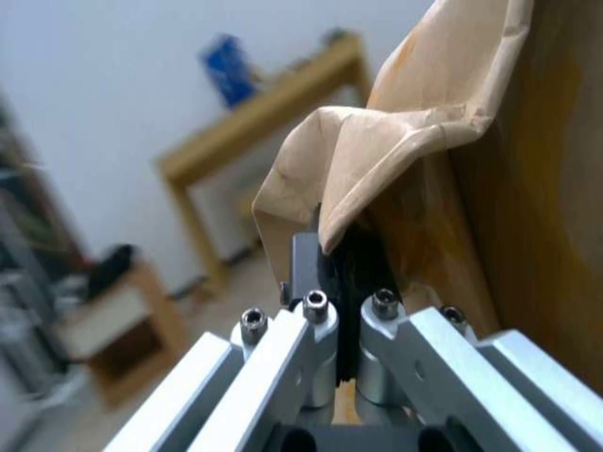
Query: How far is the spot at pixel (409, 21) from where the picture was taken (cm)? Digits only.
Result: 217.0
